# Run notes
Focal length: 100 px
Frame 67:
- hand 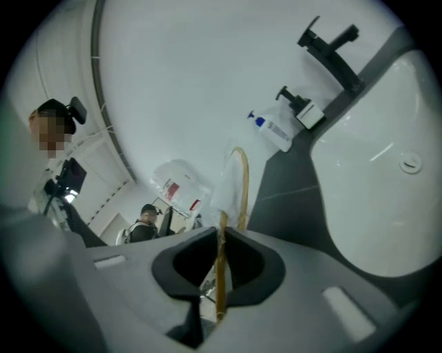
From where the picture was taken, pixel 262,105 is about 31.1 cm away.
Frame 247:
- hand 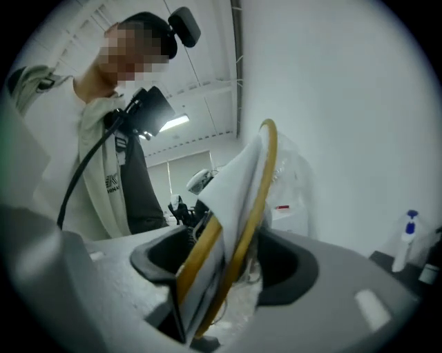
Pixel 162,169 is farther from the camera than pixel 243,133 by 141.9 cm.
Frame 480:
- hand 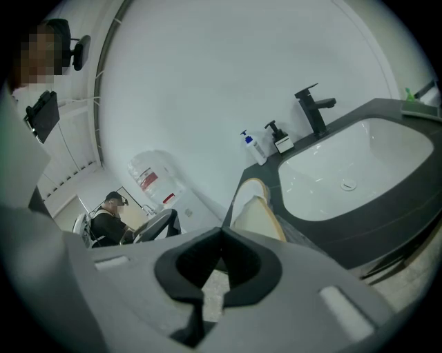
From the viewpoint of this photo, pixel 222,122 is 49.0 cm away.
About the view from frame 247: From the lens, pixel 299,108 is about 45.9 cm away.
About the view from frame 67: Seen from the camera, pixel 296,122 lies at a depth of 29.2 cm.
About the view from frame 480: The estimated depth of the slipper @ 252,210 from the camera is 20.4 cm.
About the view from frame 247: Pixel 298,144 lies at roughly 58.9 cm from the camera.
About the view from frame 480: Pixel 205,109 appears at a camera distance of 47.9 cm.
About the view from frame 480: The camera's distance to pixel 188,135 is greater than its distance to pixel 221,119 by 11.6 cm.
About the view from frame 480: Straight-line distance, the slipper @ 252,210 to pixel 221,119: 45.6 cm.
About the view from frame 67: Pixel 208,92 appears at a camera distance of 35.0 cm.
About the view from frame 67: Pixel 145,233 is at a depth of 90.2 cm.
